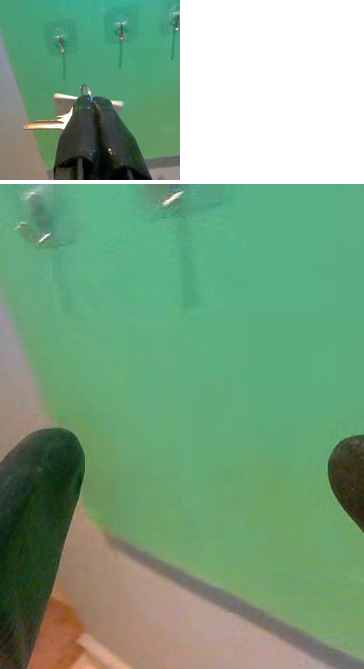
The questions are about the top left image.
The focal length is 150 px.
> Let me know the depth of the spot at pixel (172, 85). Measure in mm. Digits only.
291
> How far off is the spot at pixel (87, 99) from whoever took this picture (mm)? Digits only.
92
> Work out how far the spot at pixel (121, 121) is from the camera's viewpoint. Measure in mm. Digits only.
71
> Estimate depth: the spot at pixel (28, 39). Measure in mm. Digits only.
235
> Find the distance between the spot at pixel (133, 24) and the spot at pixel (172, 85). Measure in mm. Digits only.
137
